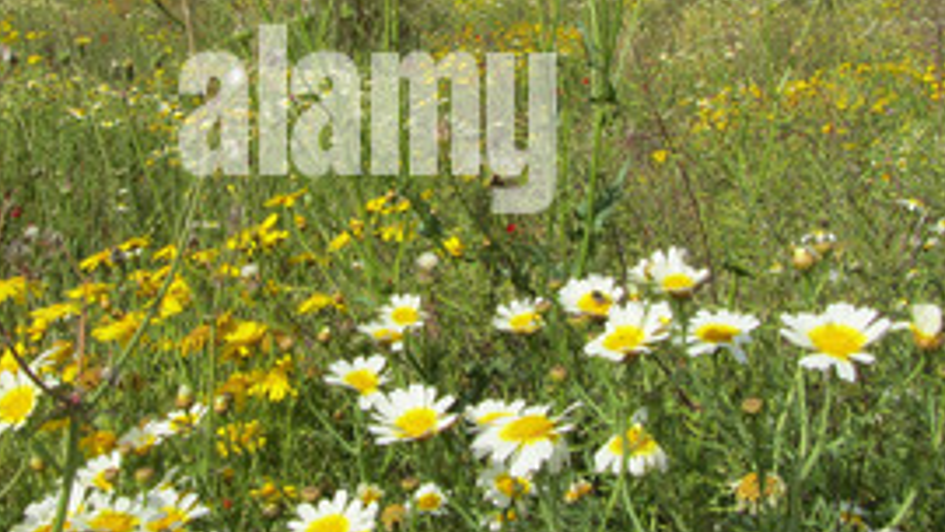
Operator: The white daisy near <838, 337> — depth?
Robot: 62.9 cm
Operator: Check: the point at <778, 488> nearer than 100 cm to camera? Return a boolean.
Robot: True
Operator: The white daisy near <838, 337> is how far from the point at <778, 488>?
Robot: 7.6 cm
